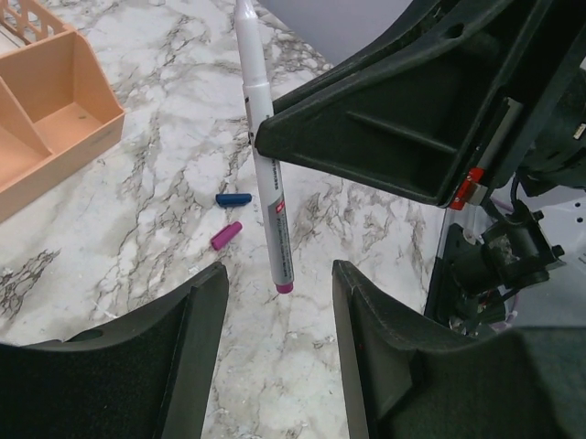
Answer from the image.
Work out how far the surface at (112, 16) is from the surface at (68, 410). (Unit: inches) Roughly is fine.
Around 21 in
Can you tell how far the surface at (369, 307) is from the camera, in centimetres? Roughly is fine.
Around 9 cm
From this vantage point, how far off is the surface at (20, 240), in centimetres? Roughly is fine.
Around 29 cm
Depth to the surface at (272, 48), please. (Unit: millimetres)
Around 598 mm
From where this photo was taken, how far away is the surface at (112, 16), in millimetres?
Around 459 mm
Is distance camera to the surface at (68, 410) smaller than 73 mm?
Yes
